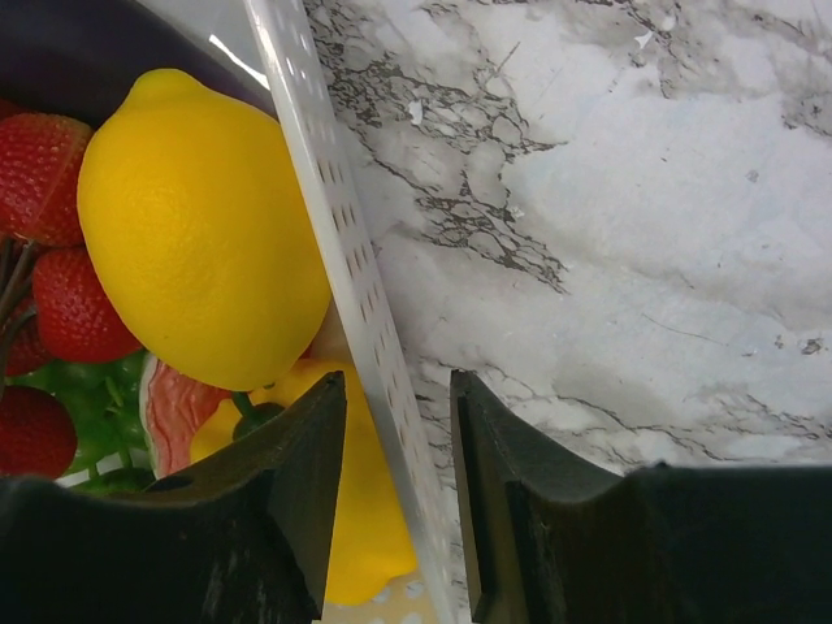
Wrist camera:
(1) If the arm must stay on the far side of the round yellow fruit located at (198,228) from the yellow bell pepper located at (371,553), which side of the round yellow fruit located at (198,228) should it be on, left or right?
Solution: Left.
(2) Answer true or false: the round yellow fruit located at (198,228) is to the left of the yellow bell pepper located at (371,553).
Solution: True.
